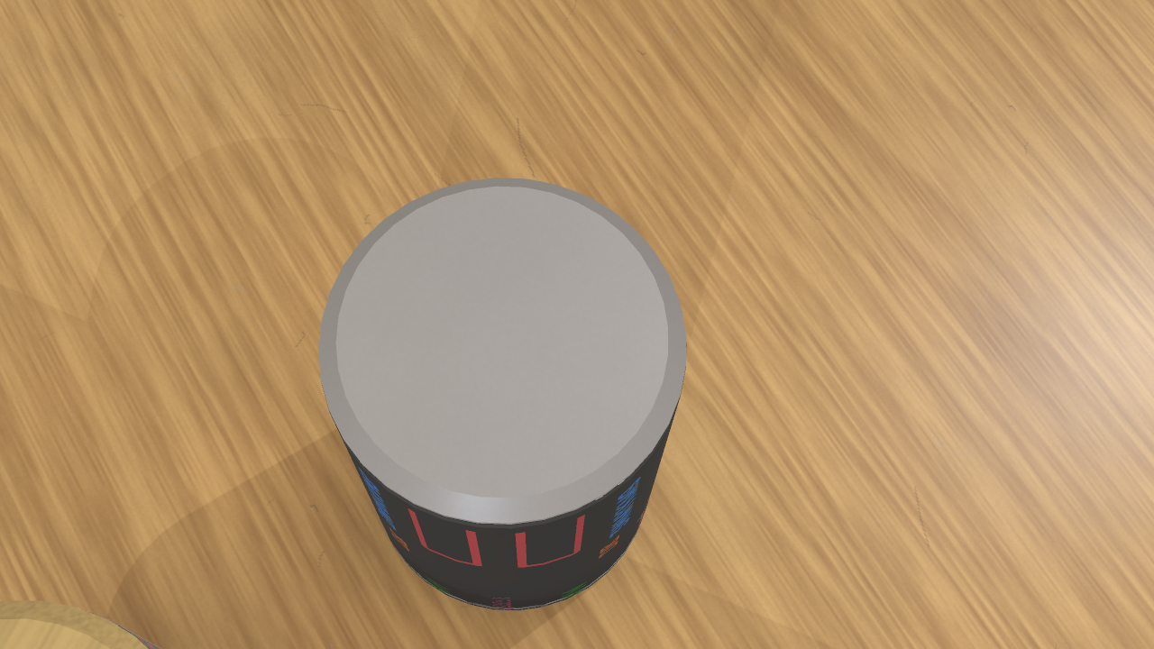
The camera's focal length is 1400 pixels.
Please give distance of the can seen at (505,385) from point (556,558). Tell me briefly. Straight line: 5.4 centimetres.
Which of these two is further from the camera: point (346,604), point (428,205)? Answer in a sentence. It's point (346,604).
Which lies at a shorter distance from the camera: point (68,592) or point (424,306)? Answer in a sentence. The nearer one is point (424,306).
